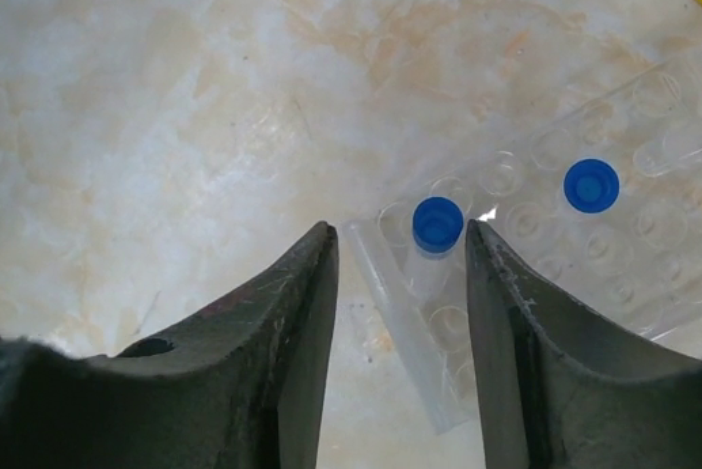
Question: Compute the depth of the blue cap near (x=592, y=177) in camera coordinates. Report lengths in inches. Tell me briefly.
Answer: 6 inches.

